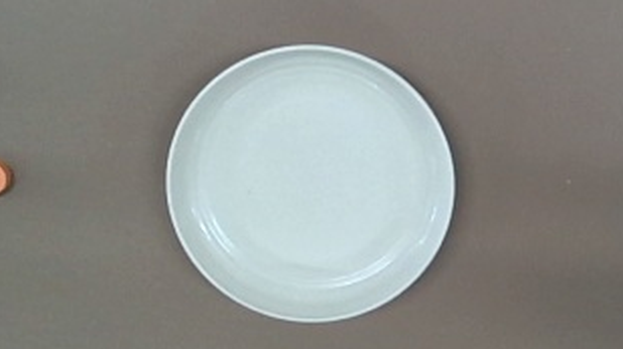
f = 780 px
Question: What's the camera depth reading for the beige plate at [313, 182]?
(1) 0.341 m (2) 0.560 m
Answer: (2)

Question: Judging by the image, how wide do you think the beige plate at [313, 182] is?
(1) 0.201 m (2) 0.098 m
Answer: (1)

